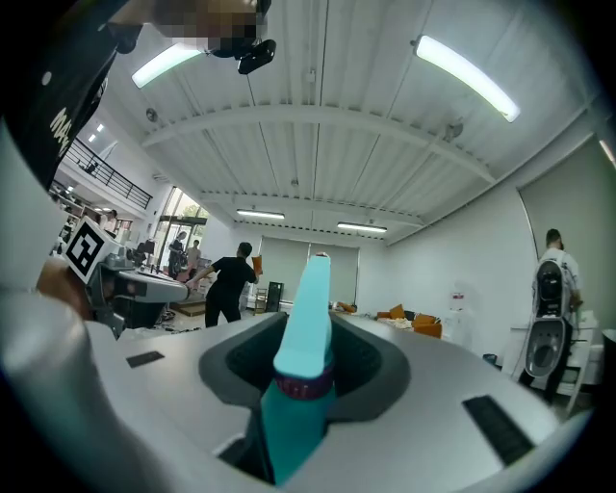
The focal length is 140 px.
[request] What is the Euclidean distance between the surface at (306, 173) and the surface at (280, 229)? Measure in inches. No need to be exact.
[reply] 114 inches.
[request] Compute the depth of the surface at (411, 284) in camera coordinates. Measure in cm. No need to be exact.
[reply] 318 centimetres.
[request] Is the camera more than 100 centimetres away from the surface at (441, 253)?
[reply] Yes.
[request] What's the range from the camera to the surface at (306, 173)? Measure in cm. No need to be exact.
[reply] 226 centimetres.
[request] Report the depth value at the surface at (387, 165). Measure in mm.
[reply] 1798 millimetres.
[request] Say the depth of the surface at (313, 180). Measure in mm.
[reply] 2398 millimetres.
